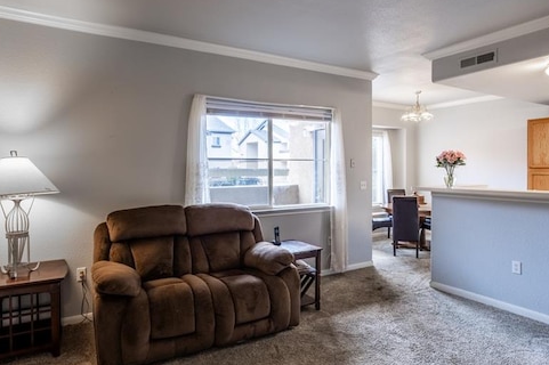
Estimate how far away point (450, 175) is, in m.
4.54
